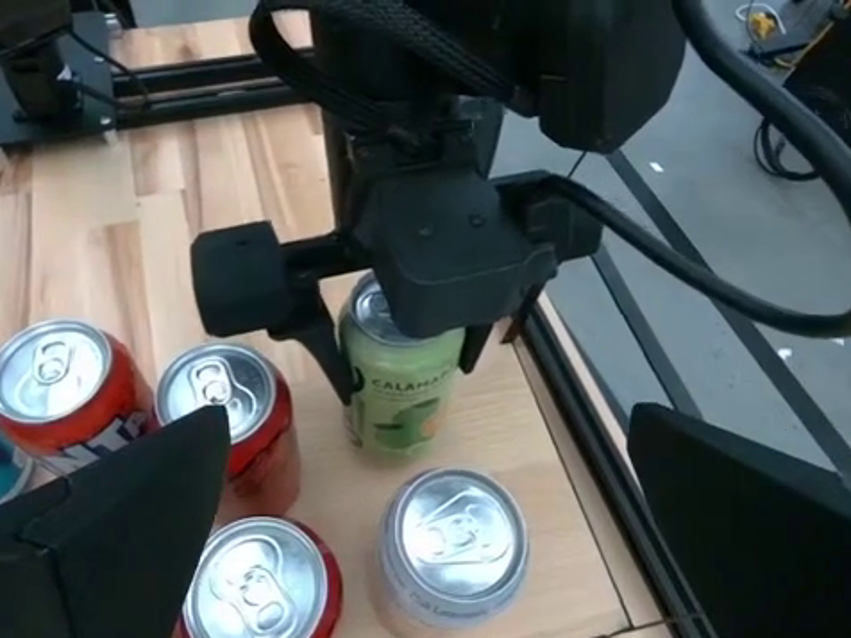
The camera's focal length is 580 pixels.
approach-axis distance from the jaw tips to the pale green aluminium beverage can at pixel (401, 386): 6.7 inches
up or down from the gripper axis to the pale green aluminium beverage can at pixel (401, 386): down
